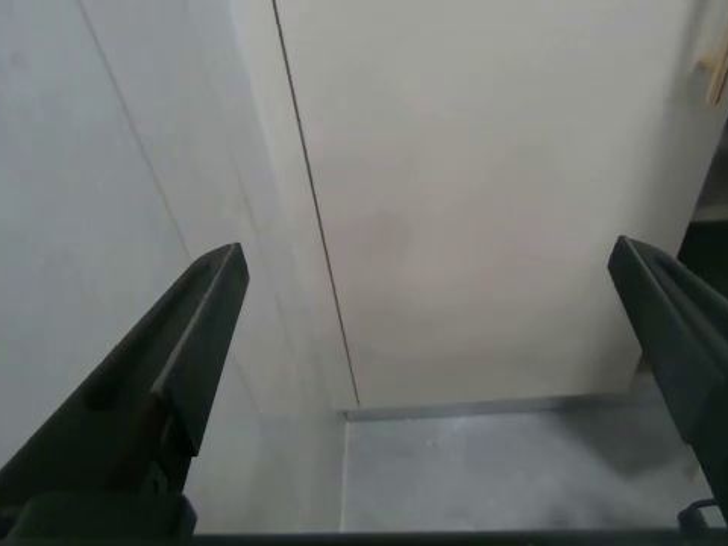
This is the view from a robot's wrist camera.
[INFO] measured distance the surface at x=87, y=416 to the closed door @ x=519, y=197: 21.5 inches
[INFO] measured distance the surface at x=132, y=40 to the surface at x=604, y=379: 29.9 inches
[INFO] measured distance the surface at x=150, y=40 to the surface at x=599, y=466: 28.8 inches
